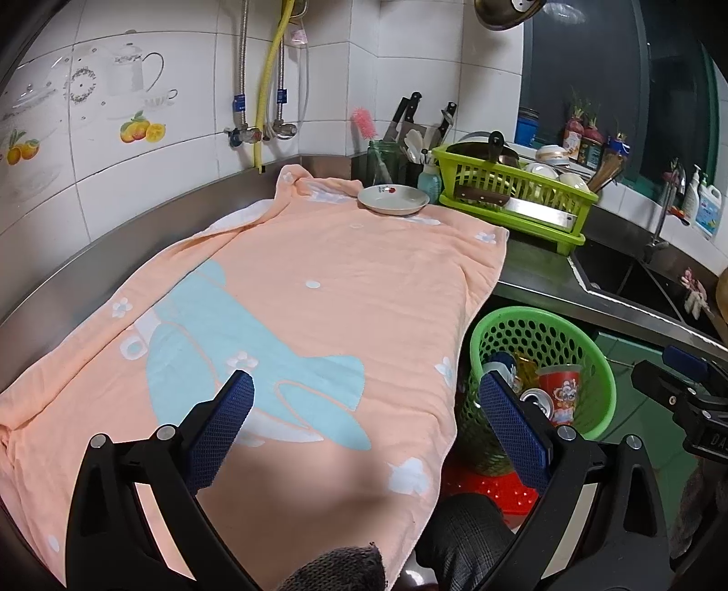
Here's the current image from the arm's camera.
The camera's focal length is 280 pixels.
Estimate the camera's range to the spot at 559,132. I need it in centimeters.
The camera is 69.0 centimeters from the spot at 559,132.
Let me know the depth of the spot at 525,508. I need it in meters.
Approximately 0.354 meters.
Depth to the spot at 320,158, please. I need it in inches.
29.9 inches or so.
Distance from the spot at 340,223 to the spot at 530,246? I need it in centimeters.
Around 46.3 centimeters, point to point.
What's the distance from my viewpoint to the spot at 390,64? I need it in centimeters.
Depth: 70.3 centimeters.
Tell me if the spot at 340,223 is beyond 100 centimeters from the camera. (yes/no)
No.
